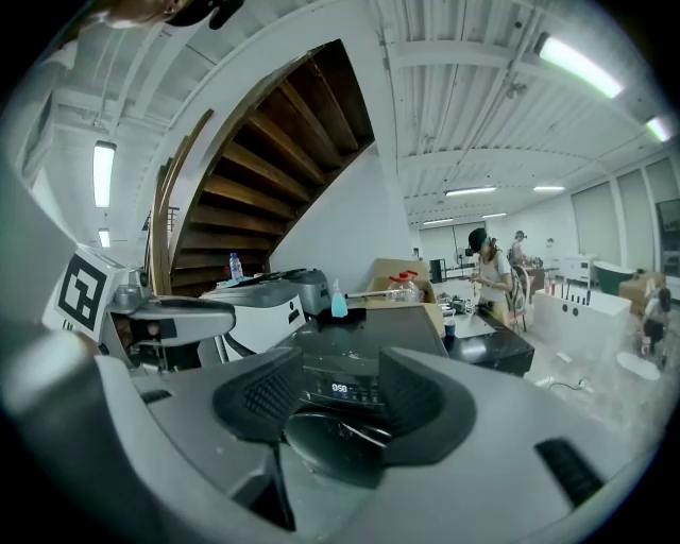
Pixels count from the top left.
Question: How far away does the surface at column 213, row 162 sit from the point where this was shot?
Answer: 2.4 feet

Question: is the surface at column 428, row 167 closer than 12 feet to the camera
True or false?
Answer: true

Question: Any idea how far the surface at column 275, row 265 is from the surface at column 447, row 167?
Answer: 11.0 feet

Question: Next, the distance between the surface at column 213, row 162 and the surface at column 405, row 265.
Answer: 6.1 feet

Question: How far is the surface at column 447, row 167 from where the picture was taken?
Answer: 7.5 feet

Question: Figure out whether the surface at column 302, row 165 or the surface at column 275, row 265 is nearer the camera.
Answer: the surface at column 302, row 165

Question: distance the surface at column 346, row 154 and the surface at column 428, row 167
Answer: 4.5 feet

